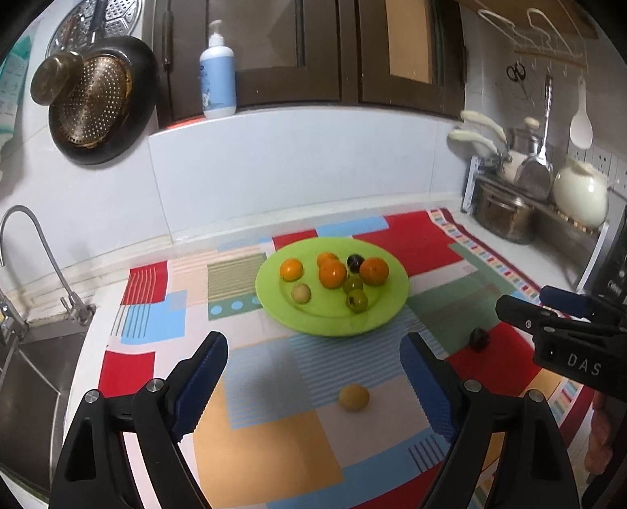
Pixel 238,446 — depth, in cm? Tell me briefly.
From the viewpoint of this photo, pixel 238,446 is 16.9 cm away.

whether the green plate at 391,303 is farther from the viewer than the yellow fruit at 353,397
yes

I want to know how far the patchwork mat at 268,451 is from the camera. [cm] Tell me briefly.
In camera coordinates, the patchwork mat at 268,451 has a depth of 16.7 cm.

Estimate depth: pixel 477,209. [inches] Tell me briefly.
The camera sees pixel 477,209 at a depth of 21.7 in.

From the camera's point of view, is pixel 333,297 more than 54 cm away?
no

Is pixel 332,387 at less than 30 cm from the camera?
yes

